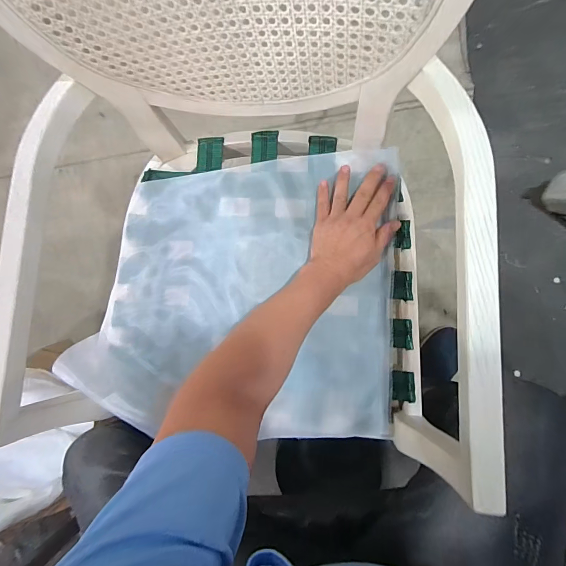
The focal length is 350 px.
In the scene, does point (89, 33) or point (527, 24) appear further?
point (527, 24)

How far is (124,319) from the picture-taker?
59.5cm

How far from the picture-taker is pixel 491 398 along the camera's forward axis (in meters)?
0.334

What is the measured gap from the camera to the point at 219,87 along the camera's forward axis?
17.83 inches

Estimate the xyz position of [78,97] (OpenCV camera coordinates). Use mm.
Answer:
(-254, -230, 435)

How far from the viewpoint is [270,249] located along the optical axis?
0.566m

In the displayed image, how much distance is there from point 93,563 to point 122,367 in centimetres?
39.3

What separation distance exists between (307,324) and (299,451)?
55.3cm

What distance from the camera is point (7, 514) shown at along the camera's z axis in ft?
2.695

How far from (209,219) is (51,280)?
2.304ft

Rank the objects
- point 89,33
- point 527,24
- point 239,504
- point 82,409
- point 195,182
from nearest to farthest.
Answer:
point 239,504 → point 89,33 → point 82,409 → point 195,182 → point 527,24

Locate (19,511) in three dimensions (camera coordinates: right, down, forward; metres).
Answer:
(-0.619, 0.536, 0.822)

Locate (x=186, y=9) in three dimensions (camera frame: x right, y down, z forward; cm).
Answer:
(-9.6, -27.3, 35.0)

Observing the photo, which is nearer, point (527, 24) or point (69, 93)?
point (69, 93)

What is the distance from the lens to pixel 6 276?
41.5 cm

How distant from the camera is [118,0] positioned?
33.8cm

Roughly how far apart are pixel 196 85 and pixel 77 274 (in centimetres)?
82.7

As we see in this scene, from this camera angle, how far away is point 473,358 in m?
0.341

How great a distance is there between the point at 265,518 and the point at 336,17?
25.77 inches

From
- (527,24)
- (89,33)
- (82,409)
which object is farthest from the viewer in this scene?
(527,24)

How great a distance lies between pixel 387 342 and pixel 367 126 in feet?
1.010

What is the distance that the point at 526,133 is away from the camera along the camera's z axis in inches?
36.79

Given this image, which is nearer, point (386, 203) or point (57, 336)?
point (386, 203)
